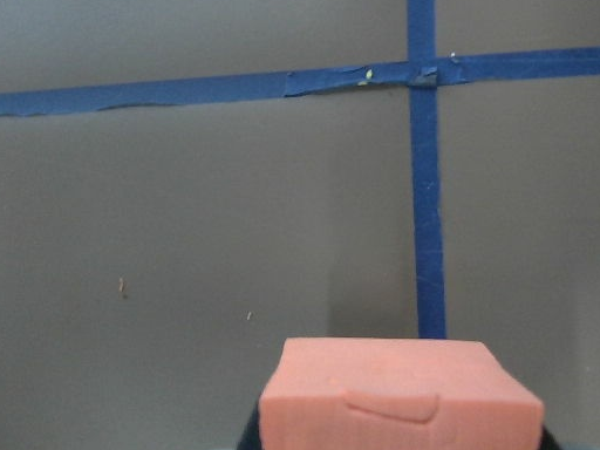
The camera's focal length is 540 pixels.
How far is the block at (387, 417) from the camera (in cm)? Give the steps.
Real size ≈ 5.8 cm
Edge pixels: (259, 417), (541, 417)
Size in the image = 541 - 259 = 282 px
Distance = focal length * real size / size in the image = 540 * 5.8 / 282 = 11.1 cm
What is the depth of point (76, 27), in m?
0.21
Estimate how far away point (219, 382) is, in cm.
20.2
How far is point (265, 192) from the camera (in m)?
0.20
